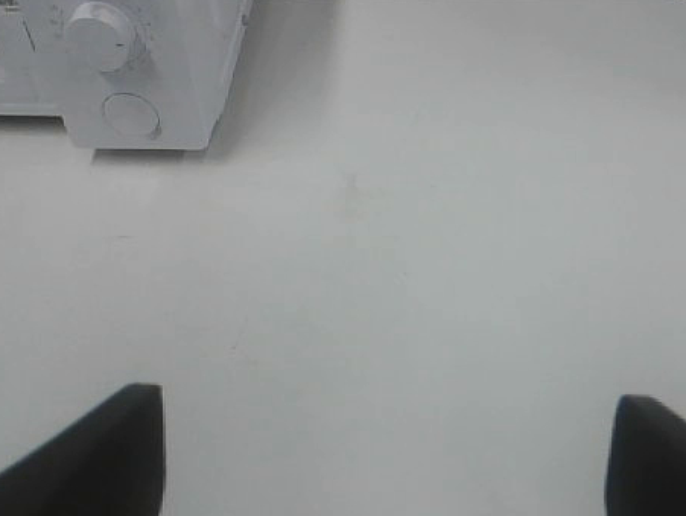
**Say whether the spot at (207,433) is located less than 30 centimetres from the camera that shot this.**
No.

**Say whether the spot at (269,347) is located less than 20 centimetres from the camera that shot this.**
No.

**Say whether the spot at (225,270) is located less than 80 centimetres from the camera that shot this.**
Yes.

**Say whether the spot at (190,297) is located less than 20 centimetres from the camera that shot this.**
No.

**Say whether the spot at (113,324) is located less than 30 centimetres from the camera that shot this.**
No.

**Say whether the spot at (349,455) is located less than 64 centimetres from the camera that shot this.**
Yes.

